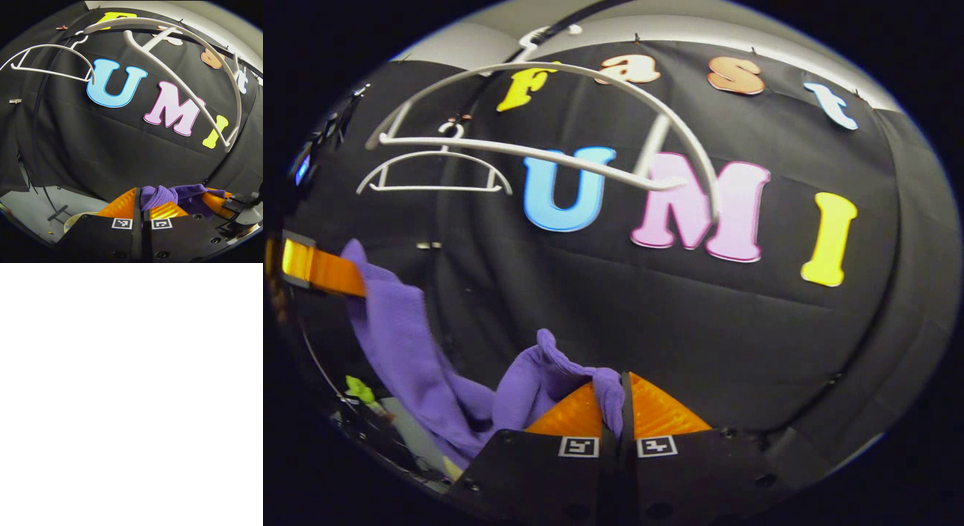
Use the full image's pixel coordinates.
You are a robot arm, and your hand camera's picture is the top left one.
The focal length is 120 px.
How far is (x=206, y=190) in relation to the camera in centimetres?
12.8

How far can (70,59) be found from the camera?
515 millimetres

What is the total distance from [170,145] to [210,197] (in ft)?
1.890

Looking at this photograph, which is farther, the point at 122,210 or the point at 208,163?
the point at 208,163

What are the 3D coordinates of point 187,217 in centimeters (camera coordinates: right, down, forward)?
(4.1, 7.5, 5.8)

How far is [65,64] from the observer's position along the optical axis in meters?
0.523

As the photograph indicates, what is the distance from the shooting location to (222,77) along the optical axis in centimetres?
56.4

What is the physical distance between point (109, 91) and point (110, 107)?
10.4 cm

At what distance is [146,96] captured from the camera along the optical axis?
596 mm

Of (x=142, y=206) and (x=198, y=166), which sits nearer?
(x=142, y=206)

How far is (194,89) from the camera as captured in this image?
1.997 ft

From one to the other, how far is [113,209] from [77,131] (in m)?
0.647

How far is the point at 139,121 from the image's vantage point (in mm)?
632

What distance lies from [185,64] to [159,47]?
209 mm

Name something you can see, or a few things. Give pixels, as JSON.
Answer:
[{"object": "small metal clip", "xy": [15, 101]}]

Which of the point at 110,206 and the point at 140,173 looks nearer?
the point at 110,206

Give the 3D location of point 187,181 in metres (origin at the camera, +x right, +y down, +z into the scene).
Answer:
(0.423, 0.440, 0.752)

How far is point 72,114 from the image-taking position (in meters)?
0.616
